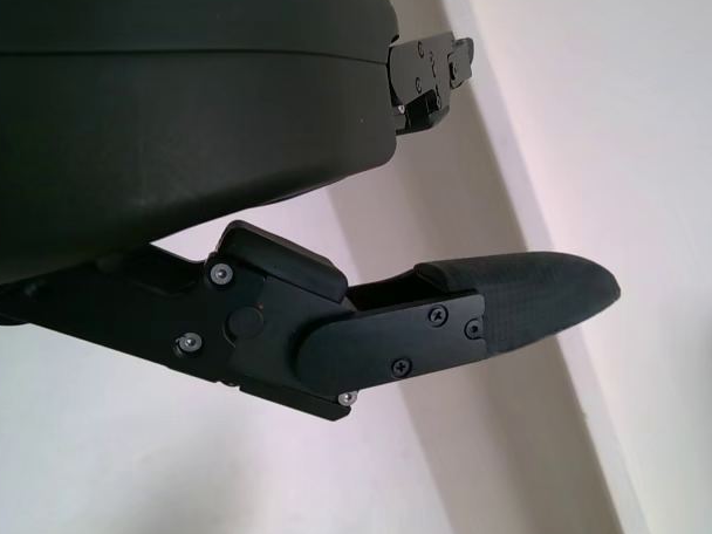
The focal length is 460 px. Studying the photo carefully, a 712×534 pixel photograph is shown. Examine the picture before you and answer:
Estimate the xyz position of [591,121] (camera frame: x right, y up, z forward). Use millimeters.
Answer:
(259, 160, 499)

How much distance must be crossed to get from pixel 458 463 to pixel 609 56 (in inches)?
21.78

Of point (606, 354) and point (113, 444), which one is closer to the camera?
point (113, 444)

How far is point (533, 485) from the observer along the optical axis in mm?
666

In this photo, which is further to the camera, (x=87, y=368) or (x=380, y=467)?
(x=380, y=467)

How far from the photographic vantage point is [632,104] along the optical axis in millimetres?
489

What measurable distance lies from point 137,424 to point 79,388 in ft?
0.12

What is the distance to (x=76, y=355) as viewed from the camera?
8.62 inches

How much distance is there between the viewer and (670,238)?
0.52 meters

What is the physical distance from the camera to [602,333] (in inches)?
21.97

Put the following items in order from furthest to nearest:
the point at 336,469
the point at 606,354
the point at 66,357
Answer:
the point at 606,354, the point at 336,469, the point at 66,357

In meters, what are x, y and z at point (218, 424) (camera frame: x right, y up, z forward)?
(-0.088, -0.100, 0.293)

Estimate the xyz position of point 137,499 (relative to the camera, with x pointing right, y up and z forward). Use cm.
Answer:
(-10.6, -11.3, 22.4)

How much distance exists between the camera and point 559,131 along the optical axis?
1.658 ft

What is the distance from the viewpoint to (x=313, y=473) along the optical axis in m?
0.36

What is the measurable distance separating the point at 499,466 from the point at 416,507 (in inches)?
7.78

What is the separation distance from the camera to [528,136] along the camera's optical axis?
20.05 inches

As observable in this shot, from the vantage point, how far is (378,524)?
0.43 m

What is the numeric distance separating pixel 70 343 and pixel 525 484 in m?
0.65

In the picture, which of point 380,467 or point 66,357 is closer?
point 66,357

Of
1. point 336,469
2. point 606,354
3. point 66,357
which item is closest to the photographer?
point 66,357

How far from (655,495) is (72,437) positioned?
0.69 m

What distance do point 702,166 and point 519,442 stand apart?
1.359ft
